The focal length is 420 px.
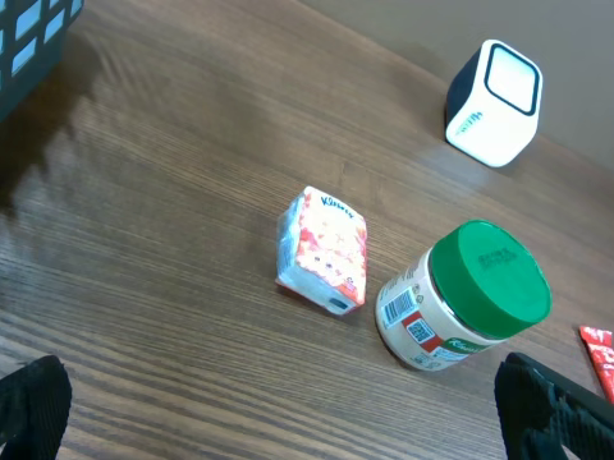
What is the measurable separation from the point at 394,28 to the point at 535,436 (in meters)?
0.578

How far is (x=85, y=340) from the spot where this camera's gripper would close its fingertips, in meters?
0.143

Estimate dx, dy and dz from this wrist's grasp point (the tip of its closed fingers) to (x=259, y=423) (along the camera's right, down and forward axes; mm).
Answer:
(-19, 65, 115)

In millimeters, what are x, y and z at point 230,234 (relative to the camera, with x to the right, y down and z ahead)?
(-50, 3, 270)

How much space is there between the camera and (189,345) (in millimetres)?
216

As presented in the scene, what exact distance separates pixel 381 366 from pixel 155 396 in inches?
5.50

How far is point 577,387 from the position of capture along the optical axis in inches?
3.17

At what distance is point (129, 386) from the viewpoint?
0.629 ft

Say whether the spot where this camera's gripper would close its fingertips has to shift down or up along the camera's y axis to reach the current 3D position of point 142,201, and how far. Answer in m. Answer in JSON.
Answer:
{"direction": "up", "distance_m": 0.052}

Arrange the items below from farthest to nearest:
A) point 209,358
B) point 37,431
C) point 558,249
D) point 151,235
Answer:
point 558,249 → point 151,235 → point 209,358 → point 37,431

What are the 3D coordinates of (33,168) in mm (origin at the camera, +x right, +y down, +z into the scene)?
(-160, -36, 232)

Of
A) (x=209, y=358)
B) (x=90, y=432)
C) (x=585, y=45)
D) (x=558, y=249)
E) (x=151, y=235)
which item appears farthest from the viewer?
(x=585, y=45)

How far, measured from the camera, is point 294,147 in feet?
1.164

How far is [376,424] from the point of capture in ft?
0.790

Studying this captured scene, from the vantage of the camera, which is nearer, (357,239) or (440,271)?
(440,271)

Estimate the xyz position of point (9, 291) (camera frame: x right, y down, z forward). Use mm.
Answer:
(-143, 30, 190)

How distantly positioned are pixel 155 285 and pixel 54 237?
59 millimetres

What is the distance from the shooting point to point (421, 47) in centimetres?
57.9

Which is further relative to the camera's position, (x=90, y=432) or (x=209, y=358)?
(x=209, y=358)

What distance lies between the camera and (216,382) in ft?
0.695

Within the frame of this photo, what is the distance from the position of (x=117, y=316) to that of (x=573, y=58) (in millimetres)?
640

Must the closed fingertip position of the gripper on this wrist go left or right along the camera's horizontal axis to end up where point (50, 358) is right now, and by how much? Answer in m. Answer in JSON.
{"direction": "left", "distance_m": 0.049}

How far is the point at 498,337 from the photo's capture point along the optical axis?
0.745ft

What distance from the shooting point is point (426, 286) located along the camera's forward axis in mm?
237

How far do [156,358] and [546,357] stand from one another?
0.307m

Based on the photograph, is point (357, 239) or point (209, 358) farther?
point (357, 239)

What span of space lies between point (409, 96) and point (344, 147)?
18.1 centimetres
